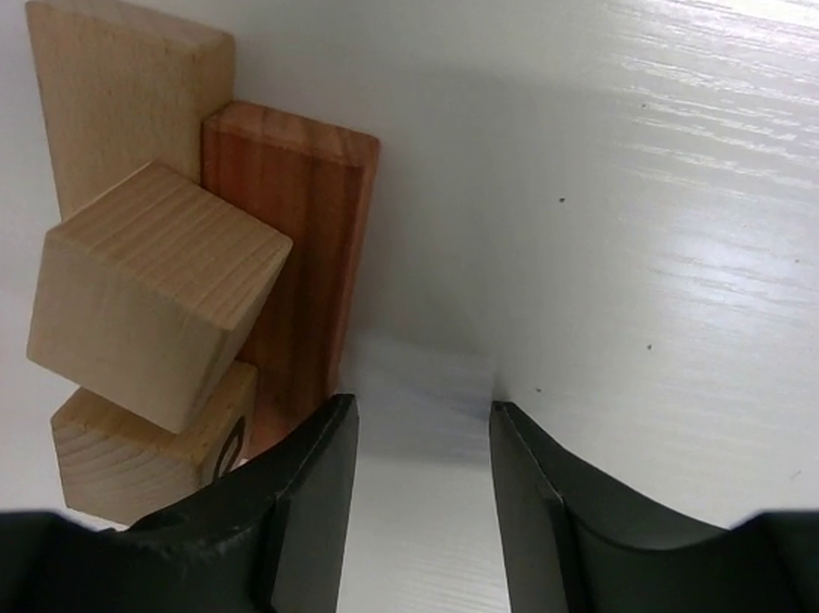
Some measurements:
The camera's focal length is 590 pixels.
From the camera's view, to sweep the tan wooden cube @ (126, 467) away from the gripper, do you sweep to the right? No.
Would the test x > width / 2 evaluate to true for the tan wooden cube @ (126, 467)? No.
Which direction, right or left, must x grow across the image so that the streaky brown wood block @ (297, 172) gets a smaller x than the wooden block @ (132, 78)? Left.
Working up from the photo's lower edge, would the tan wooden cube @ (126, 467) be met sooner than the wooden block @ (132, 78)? Yes.
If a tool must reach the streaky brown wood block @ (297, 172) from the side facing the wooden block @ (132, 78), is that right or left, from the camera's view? Left.
